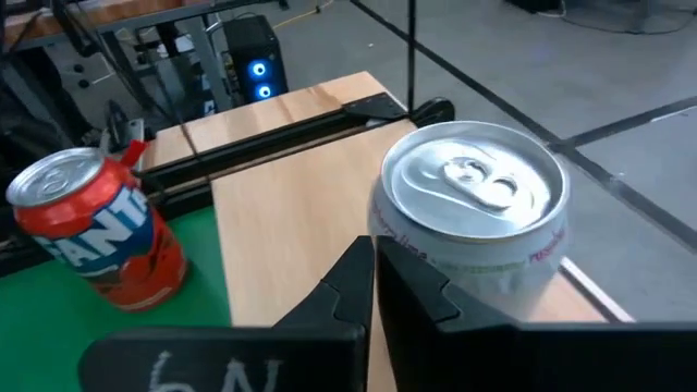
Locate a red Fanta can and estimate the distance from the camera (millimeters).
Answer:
[94, 228], 212 millimeters

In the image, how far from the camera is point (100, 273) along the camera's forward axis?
23.3 centimetres

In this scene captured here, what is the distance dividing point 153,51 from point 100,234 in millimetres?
2706

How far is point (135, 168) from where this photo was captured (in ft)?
1.24

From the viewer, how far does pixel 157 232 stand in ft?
0.84

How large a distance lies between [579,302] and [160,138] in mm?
473

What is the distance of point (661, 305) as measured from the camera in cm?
101.2

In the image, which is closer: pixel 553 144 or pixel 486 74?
pixel 553 144

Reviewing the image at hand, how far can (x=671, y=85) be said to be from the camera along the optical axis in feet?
5.86

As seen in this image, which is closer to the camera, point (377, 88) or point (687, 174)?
point (377, 88)

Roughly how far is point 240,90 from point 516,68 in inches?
63.58

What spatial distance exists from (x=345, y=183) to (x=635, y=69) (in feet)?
7.87

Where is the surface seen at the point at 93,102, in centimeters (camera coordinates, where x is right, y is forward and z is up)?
(-155.2, 213.9, 55.3)

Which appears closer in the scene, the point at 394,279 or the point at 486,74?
the point at 394,279

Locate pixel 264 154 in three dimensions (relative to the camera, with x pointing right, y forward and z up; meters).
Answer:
(-0.093, 0.398, 0.044)

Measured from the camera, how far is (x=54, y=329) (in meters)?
0.27

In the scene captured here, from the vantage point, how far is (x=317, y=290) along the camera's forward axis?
7.1cm

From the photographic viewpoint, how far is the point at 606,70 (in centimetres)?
197.1

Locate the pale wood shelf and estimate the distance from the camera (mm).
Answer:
(282,173), 309 mm
